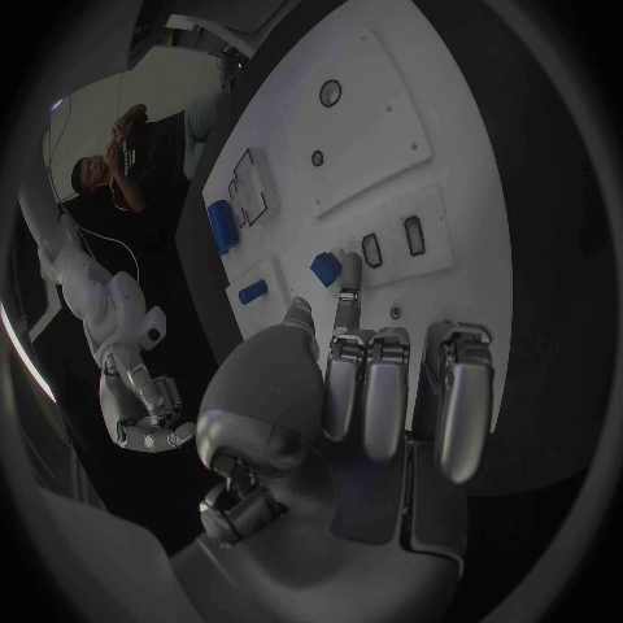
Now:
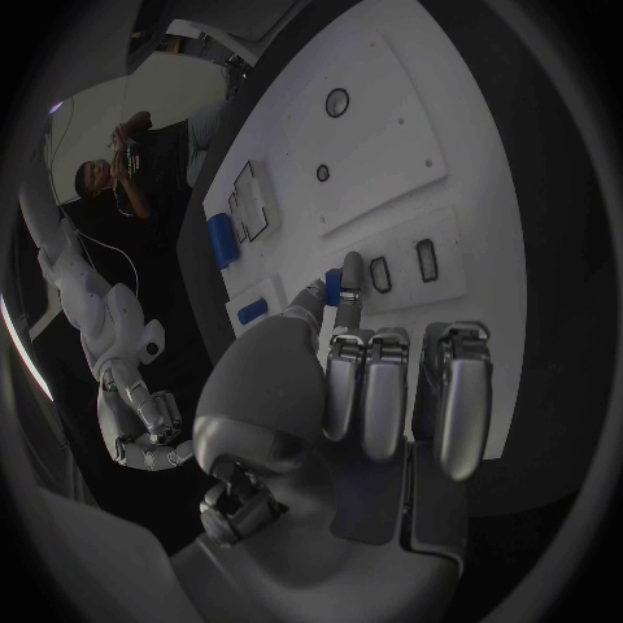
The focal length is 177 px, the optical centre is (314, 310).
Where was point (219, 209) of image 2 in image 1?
[219, 196]
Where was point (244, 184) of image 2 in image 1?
[243, 171]
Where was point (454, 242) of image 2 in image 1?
[440, 218]
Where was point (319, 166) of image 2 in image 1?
[314, 152]
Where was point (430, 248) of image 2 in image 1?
[417, 224]
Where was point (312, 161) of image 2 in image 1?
[307, 148]
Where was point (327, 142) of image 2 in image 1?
[321, 130]
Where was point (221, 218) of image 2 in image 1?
[220, 205]
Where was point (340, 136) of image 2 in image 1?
[333, 125]
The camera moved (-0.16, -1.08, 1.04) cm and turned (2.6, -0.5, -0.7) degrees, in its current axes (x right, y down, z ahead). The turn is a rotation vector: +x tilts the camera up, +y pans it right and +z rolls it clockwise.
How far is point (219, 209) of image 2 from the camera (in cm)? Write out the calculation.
In image 1: (219, 196)
Lens distortion: too large to triangulate
Depth by eye ≈ 24.1 cm
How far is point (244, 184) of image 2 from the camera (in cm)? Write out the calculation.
In image 1: (243, 171)
Lens distortion: too large to triangulate
Depth by eye ≈ 16.9 cm
